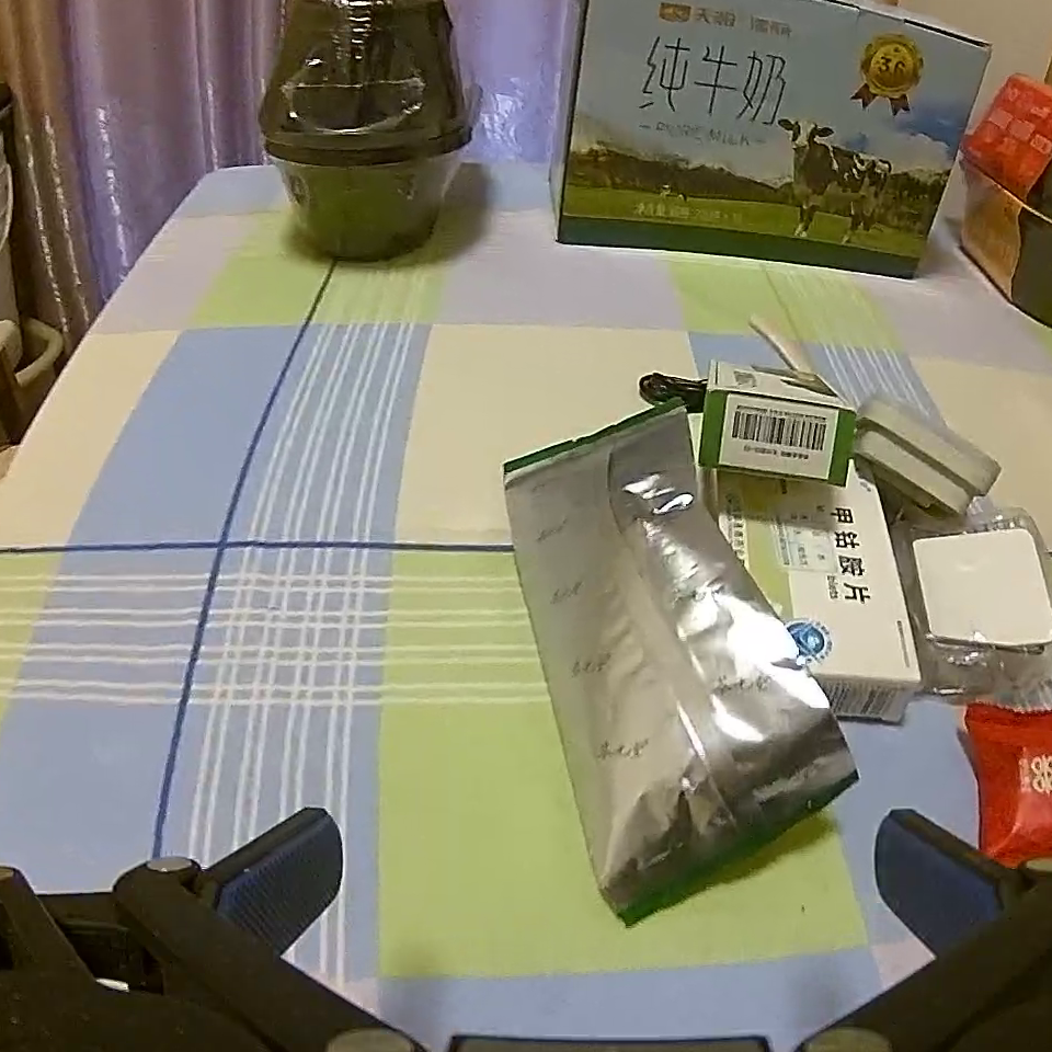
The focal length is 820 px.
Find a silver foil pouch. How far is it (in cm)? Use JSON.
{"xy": [681, 644], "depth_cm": 24.1}
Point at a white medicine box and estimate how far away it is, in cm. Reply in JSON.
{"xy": [834, 590], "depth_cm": 29.7}
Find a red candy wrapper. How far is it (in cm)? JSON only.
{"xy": [1031, 787], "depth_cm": 25.4}
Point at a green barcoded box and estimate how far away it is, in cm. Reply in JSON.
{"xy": [774, 431], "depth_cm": 28.7}
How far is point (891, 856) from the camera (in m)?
0.128
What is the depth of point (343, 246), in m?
0.445
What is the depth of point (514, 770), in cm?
26.1
